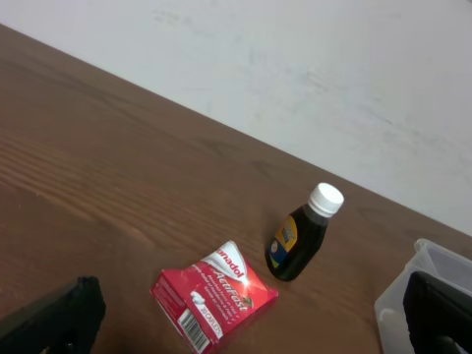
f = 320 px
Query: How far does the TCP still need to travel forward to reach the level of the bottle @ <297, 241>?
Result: 191 mm
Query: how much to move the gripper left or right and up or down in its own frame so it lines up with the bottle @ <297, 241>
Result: right 52 mm, down 127 mm
